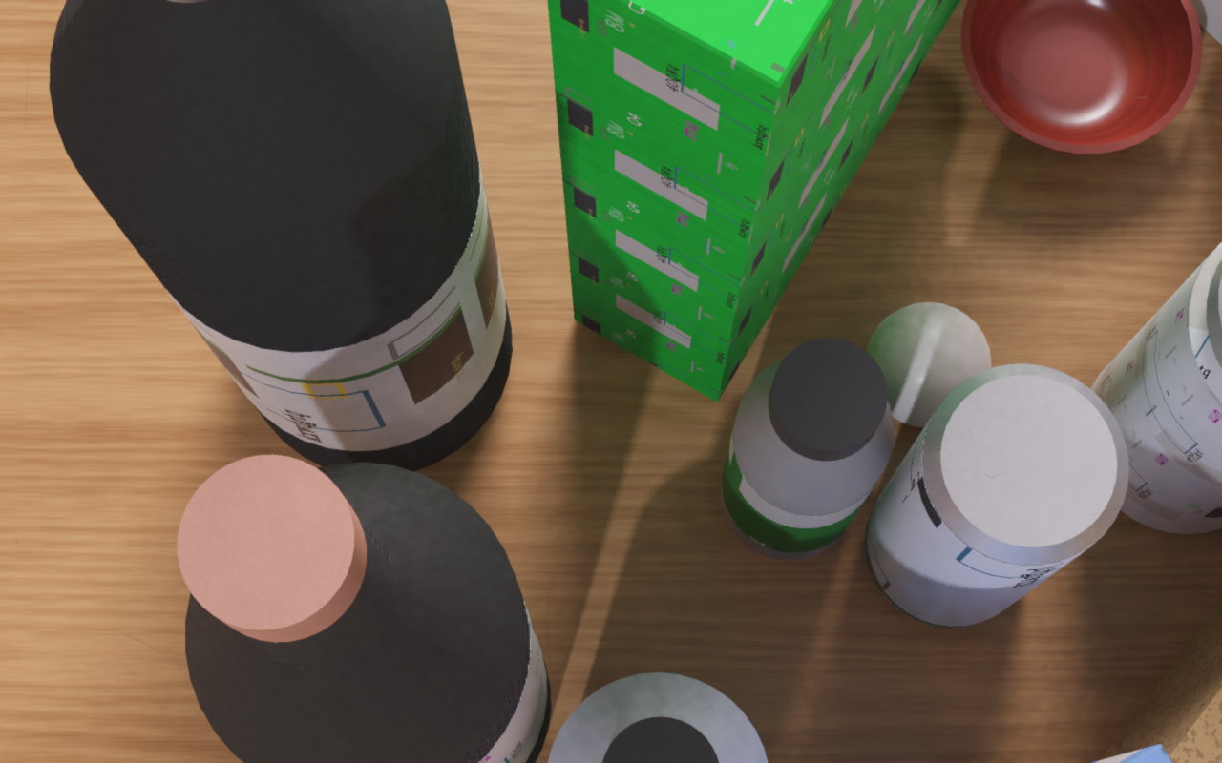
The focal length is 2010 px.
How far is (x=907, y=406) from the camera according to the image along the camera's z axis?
62.4 cm

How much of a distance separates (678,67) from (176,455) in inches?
11.60

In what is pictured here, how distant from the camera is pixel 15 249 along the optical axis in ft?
2.194

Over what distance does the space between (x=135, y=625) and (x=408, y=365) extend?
0.162 meters

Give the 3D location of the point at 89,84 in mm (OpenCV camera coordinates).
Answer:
(-106, -61, 409)

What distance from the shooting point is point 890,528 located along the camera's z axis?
58.2cm

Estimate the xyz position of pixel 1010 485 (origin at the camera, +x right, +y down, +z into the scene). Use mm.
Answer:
(102, 27, 511)

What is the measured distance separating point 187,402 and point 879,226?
0.235 meters

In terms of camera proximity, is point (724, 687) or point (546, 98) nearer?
point (724, 687)

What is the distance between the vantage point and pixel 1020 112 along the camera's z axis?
0.672 meters

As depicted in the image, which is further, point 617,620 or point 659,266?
point 617,620

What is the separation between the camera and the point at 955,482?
1.677 ft

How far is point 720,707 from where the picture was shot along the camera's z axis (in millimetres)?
535

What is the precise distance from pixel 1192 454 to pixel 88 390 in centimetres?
34.7

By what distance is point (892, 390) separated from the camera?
2.046 ft

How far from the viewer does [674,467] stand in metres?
0.649
